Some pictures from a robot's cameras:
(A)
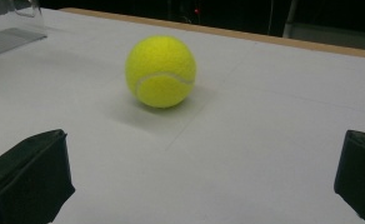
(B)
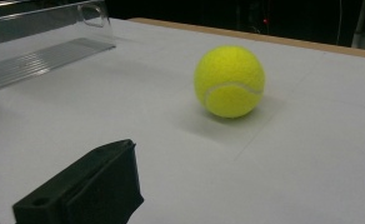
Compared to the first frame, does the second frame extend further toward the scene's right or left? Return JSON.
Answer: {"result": "left"}
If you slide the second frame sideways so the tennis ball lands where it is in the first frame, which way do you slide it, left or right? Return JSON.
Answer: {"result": "left"}
